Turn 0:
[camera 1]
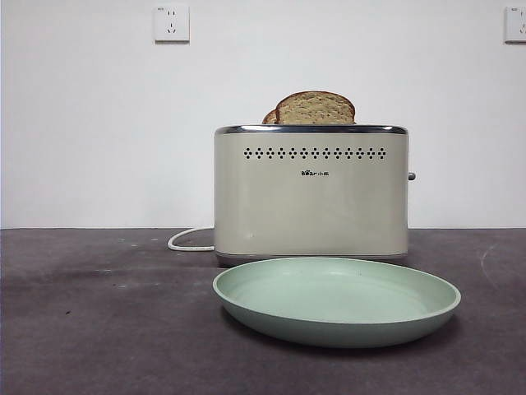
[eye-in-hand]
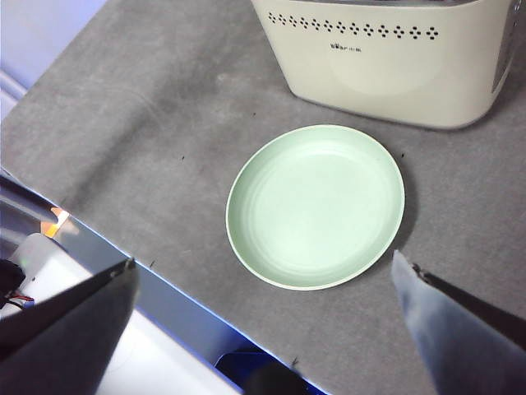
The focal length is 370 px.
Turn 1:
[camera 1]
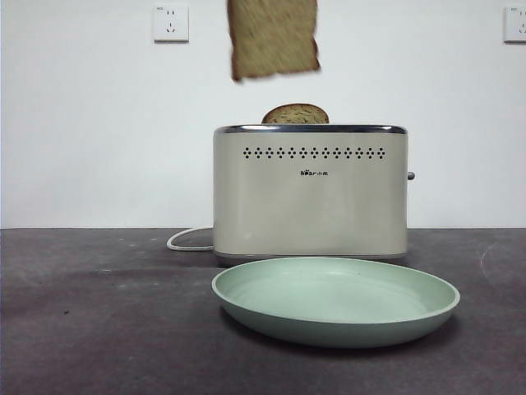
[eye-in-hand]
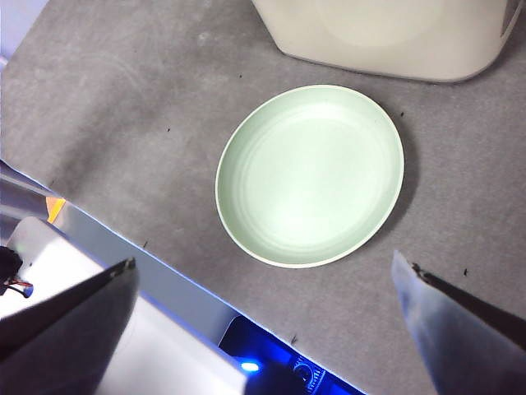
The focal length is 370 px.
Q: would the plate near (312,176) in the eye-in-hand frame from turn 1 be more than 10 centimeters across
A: yes
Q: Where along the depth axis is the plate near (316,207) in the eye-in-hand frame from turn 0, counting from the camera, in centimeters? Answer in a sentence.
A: The plate near (316,207) in the eye-in-hand frame from turn 0 is at a depth of 42.5 centimeters.
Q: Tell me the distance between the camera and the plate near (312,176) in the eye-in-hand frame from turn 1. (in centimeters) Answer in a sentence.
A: In camera coordinates, the plate near (312,176) in the eye-in-hand frame from turn 1 has a depth of 39.6 centimeters.
